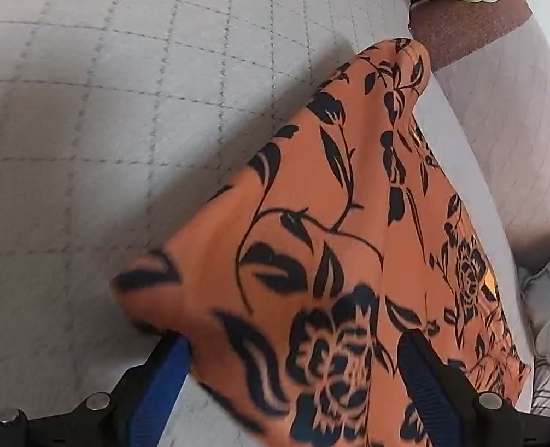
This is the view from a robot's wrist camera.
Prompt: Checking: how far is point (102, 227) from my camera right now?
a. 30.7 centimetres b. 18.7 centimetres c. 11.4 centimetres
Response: c

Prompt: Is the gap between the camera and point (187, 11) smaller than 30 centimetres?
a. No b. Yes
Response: b

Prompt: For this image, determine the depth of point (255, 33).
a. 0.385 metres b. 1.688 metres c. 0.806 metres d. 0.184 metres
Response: d

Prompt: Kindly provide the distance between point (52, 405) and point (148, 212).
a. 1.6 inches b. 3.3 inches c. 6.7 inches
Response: b

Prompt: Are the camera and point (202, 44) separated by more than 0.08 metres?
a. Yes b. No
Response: a

